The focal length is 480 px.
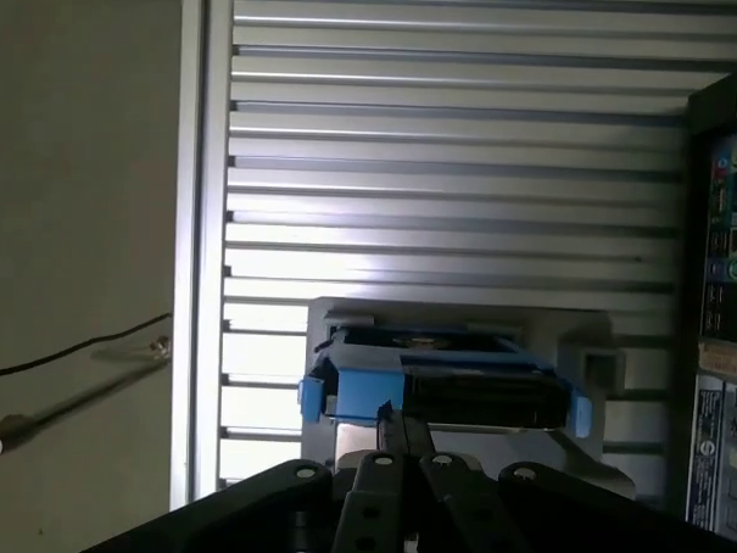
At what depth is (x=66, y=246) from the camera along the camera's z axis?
1120mm

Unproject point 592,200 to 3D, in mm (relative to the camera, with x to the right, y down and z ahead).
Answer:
(161, -55, 347)

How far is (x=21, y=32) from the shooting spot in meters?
1.123

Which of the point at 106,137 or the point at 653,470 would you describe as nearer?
the point at 653,470

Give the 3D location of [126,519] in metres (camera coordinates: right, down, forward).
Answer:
(-0.584, 0.586, 1.134)

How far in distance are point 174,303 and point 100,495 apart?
3.478ft

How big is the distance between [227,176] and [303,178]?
5.7 centimetres

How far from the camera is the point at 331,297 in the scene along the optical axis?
1.142 feet

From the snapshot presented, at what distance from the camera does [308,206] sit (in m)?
0.350

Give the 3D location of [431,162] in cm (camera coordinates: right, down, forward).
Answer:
(4.5, -8.2, 34.8)

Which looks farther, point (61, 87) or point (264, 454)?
point (61, 87)

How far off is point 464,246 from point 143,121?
1028mm

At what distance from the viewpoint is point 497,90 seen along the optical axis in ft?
1.137

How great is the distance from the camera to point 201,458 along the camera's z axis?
349mm

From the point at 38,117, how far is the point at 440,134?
3.831 ft

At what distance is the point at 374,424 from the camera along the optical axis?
19.3 cm

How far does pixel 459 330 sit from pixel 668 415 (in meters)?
0.169

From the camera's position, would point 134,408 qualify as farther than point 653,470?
Yes

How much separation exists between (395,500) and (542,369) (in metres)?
0.146

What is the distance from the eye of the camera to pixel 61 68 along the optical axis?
44.15 inches

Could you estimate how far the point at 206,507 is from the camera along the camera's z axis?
0.087 meters
